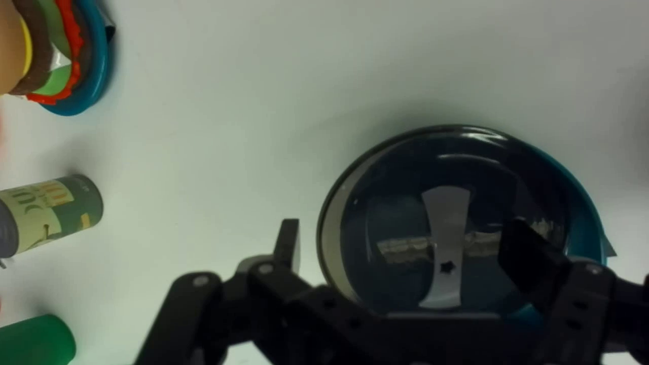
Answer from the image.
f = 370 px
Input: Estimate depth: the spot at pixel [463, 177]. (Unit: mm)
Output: 168 millimeters
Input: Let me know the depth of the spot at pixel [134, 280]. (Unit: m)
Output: 0.289 meters
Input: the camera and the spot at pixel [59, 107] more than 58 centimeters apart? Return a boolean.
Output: false
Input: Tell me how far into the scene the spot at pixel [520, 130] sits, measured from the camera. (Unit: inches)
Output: 6.7 inches
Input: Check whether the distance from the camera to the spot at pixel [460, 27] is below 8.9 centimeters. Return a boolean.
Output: false
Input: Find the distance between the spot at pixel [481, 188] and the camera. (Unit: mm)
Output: 167 millimeters
